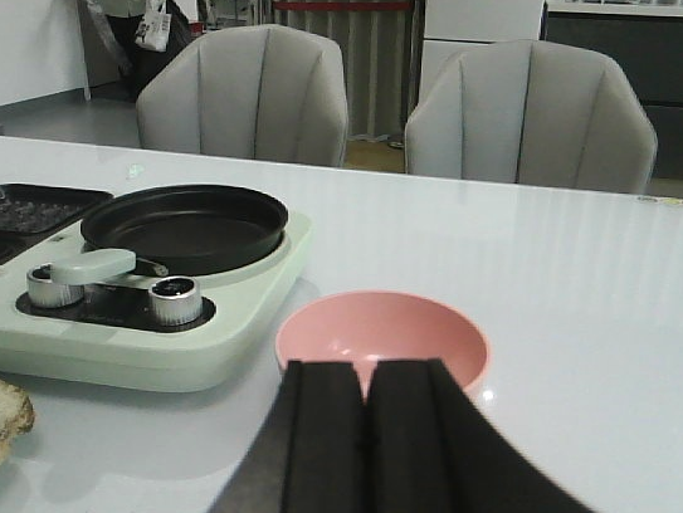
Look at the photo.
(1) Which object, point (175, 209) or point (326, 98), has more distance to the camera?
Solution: point (326, 98)
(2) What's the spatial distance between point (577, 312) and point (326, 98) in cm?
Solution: 86.5
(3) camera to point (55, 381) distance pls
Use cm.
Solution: 43.5
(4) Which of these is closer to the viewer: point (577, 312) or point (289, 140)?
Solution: point (577, 312)
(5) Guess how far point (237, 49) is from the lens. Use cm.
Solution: 138.9
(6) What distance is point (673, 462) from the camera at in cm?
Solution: 37.0
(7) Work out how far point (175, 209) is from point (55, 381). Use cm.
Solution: 19.9
